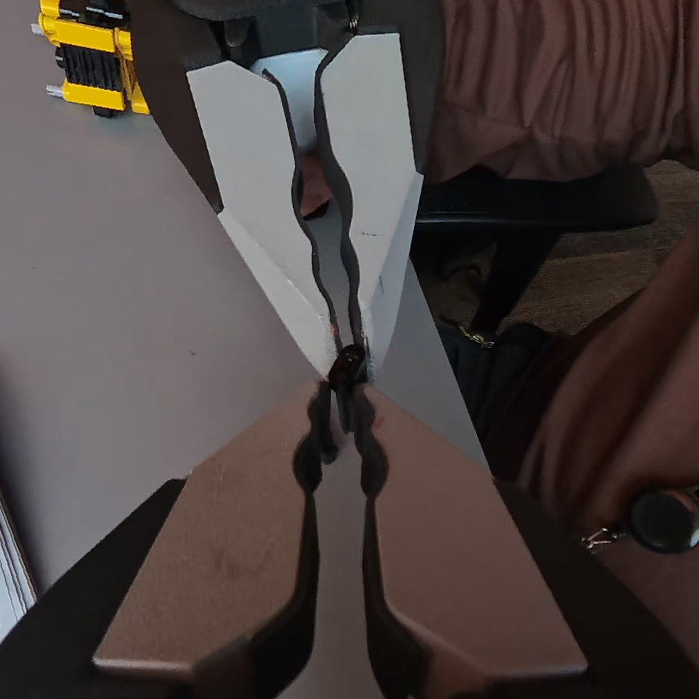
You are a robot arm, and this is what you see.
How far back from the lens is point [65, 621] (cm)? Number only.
6.3
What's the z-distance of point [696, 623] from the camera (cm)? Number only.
21.6
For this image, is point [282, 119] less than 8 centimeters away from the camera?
no
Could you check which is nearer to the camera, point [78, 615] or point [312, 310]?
point [78, 615]
